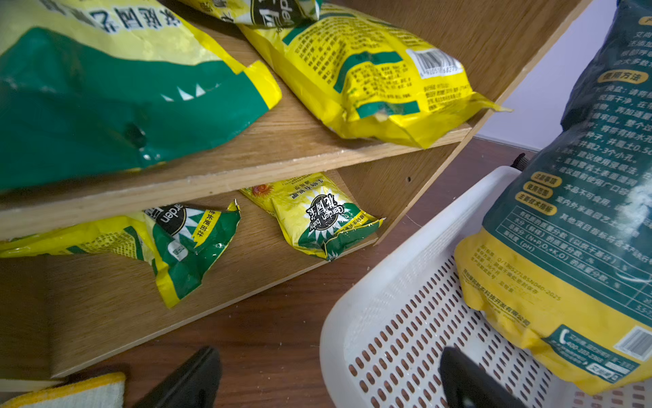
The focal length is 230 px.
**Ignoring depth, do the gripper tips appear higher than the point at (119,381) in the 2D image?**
yes

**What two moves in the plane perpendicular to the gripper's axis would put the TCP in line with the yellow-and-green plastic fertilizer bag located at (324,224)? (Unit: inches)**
left by 0.1, then down by 1.0

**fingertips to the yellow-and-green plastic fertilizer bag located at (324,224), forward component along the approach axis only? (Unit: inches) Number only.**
5.8

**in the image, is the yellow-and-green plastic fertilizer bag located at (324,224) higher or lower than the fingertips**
higher

